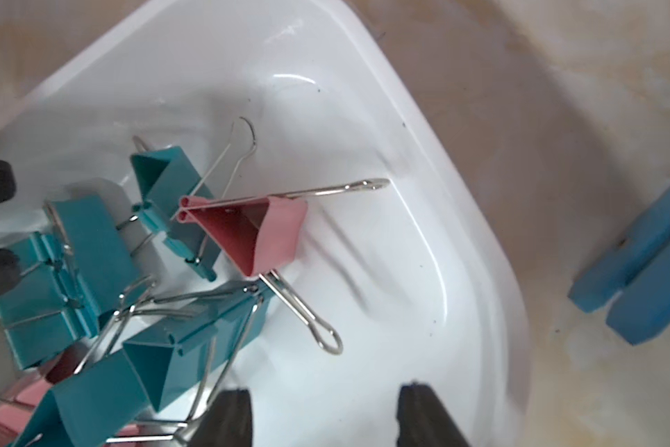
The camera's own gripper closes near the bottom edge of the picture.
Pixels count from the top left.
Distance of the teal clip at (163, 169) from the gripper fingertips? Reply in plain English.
Measured from the fingertips, the teal clip at (163, 169) is 0.101 m away.
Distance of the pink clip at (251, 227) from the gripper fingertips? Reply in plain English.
Measured from the fingertips, the pink clip at (251, 227) is 0.078 m away.
